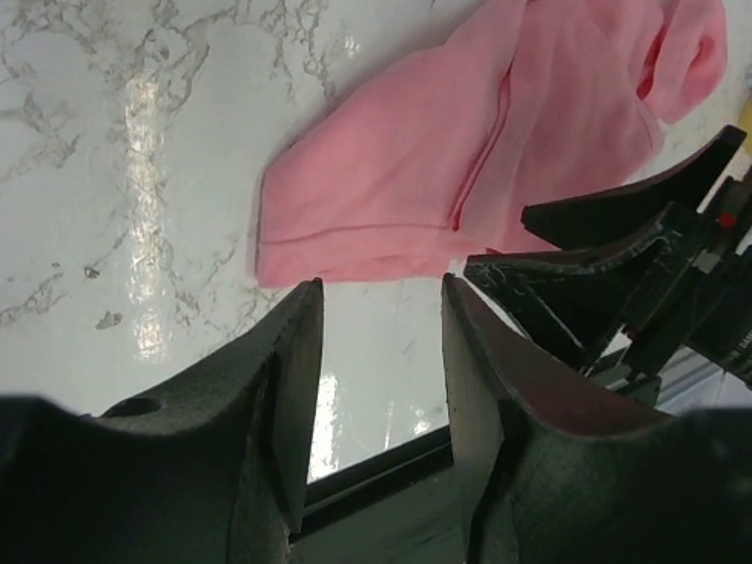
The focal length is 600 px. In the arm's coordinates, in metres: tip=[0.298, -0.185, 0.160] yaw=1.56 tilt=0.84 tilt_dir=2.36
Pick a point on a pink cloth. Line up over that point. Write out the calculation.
Pink cloth: at (539, 103)
Spot straight below the gripper: (172, 176)
Error right in the image ~ 0.205 m
Error up in the image ~ 0.017 m
Image right, in the arm's axes = (cos(yaw), sin(yaw)) = (cos(1.56), sin(1.56)) = (0.011, 1.000)
Image up, in the arm's axes = (-sin(yaw), cos(yaw)) = (-1.000, 0.011)
Move = error right * image right + error up * image up = 0.205 * (0.011, 1.000) + 0.017 * (-1.000, 0.011) = (-0.015, 0.205) m
New position = tip + move = (0.298, -0.185) + (-0.015, 0.205) = (0.283, 0.020) m
Distance to move = sqrt((-0.015)**2 + 0.205**2) = 0.206 m
Already lined up (within 0.02 m)? 0.206 >= 0.02, so no
